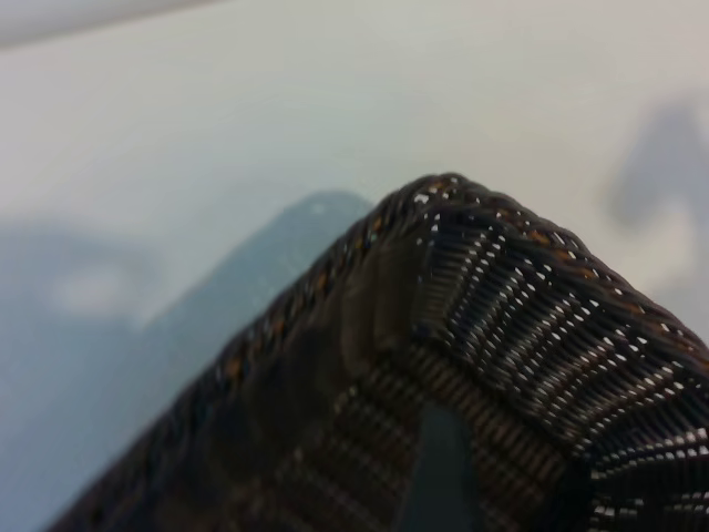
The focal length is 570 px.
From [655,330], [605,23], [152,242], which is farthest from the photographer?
[605,23]

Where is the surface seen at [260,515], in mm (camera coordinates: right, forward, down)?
(-45, 258, 119)

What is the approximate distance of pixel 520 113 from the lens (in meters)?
0.373

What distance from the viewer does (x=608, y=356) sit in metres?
0.256

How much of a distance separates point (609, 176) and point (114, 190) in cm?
29.7

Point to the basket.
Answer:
(487,277)

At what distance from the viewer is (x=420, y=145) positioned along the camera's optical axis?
35.1cm

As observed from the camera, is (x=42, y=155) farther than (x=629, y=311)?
Yes

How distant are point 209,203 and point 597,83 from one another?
10.69 inches

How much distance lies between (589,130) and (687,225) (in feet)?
0.281

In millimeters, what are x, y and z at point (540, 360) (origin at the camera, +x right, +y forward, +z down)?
(87, 279, 53)

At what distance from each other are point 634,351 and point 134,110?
0.940ft

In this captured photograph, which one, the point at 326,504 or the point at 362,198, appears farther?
the point at 362,198

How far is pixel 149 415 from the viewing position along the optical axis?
10.63 inches

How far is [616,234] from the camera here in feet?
1.159

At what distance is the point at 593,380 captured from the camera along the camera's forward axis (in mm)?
268

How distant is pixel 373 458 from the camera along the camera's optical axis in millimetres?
276

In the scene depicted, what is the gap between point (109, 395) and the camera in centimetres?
27.0
